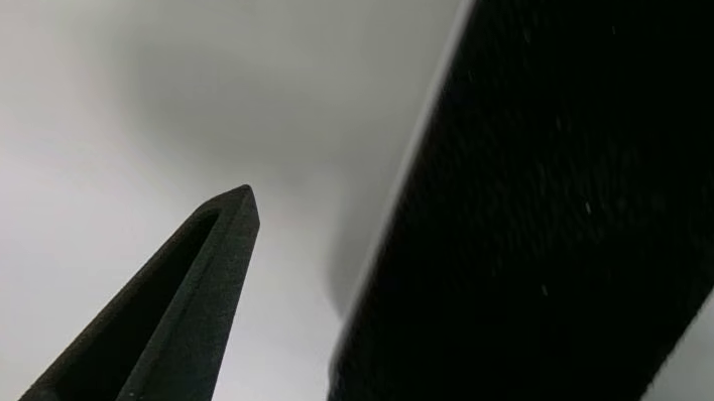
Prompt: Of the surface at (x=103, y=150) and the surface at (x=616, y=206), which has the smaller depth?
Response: The surface at (x=616, y=206).

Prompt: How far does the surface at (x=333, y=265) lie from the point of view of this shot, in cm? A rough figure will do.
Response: 15 cm.

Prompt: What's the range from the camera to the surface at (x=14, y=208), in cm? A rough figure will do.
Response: 17 cm.

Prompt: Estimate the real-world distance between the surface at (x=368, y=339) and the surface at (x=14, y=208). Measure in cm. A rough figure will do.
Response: 10 cm.

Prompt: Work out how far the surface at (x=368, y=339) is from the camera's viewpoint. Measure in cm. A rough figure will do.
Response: 12 cm.

